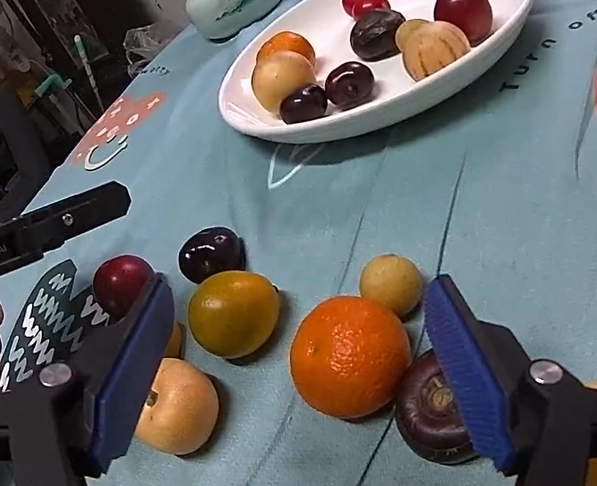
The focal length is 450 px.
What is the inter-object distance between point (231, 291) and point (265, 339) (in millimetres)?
26

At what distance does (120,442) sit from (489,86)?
24.7 centimetres

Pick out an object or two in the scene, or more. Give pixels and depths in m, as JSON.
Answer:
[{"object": "peach-coloured fruit", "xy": [177, 407], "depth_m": 0.171}, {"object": "small yellow fruit", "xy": [389, 285], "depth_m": 0.167}, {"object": "dark plum", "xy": [211, 255], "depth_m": 0.234}, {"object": "big orange", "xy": [351, 356], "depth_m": 0.144}, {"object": "greenish-orange citrus", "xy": [233, 314], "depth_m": 0.187}, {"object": "dark mangosteen-like fruit", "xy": [432, 415], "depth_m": 0.130}]

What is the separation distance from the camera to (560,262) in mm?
153

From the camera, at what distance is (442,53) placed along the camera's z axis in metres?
0.220

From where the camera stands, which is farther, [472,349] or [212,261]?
[212,261]

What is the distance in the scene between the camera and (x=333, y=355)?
5.81 inches

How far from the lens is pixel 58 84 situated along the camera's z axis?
5.390 feet

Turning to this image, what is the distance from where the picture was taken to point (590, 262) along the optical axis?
145 millimetres

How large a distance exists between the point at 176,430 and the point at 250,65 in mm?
303

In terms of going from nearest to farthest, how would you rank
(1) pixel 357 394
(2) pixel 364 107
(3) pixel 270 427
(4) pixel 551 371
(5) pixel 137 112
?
(4) pixel 551 371, (1) pixel 357 394, (3) pixel 270 427, (2) pixel 364 107, (5) pixel 137 112

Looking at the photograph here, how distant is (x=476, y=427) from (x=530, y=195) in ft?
0.420

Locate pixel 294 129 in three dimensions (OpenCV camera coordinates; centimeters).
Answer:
(-0.2, -6.2, 24.0)

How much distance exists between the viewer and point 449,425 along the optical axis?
0.126 metres

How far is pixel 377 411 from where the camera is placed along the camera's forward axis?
15.9cm

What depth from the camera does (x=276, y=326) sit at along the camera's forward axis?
0.207 meters

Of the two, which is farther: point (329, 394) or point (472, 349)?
point (329, 394)

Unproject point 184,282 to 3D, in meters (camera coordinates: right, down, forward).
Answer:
(-0.067, 0.025, 0.260)
